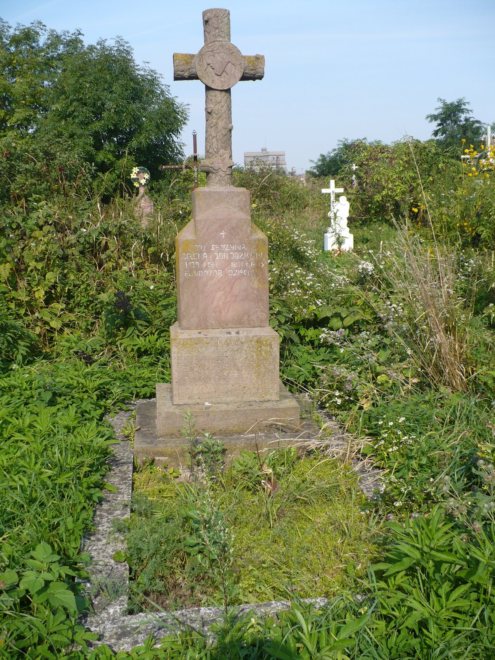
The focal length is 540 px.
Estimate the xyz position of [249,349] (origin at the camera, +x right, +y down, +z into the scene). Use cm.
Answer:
(2, 13, 369)

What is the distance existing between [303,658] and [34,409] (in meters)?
2.48

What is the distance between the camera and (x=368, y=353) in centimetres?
416

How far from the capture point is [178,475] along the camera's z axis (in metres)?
3.42

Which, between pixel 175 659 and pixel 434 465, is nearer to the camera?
pixel 175 659

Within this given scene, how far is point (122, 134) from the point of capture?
1596 cm

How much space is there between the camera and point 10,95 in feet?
80.1

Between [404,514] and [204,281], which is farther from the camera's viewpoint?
[204,281]

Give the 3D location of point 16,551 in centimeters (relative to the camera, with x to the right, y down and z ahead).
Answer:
(-93, 89, 216)

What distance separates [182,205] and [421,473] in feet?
18.7

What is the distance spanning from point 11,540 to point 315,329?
3524mm

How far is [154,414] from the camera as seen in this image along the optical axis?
13.3 feet

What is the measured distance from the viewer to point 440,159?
13.1 m

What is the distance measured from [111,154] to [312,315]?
12.5 m

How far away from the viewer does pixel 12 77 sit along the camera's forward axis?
2627cm

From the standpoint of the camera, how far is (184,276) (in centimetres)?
369

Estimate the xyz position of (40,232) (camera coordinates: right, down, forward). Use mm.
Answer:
(-2207, -1043, 5715)

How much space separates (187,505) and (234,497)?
1.00 feet

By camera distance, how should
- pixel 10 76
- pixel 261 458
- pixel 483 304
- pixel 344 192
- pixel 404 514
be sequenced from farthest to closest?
pixel 10 76 → pixel 344 192 → pixel 483 304 → pixel 261 458 → pixel 404 514

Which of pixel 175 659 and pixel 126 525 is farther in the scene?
pixel 126 525

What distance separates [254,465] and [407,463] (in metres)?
0.89

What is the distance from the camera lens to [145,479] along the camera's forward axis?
331 centimetres

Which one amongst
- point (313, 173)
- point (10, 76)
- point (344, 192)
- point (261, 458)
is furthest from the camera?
point (313, 173)
